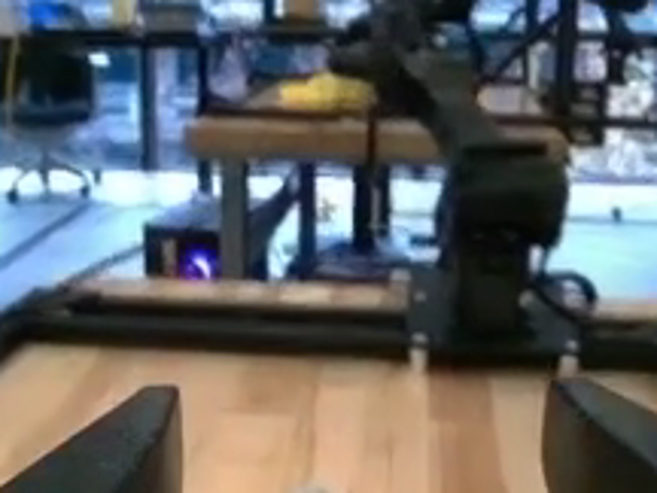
(1) How far off is the spot at x=223, y=41 from whoever took this picture?
Solution: 3.72 m.
(2) Which one is closer to the lens, the spot at x=211, y=238 or the spot at x=387, y=129, in this image?
Solution: The spot at x=387, y=129.
(3) Depth reading at the spot at x=326, y=445?
Solution: 0.60 m.
(4) Say the depth of the spot at x=393, y=360.
Solution: 0.74 m.
(5) Quick check: how far is the spot at x=393, y=360 from the spot at x=95, y=369?
Solution: 0.22 m.
(6) How far does the spot at x=199, y=248 lie from the point of view of this shot?
Solution: 2.44 m.
(7) From the viewpoint of this shot, is the spot at x=95, y=369 under 0.3 m away? Reply YES or NO.
Solution: NO.
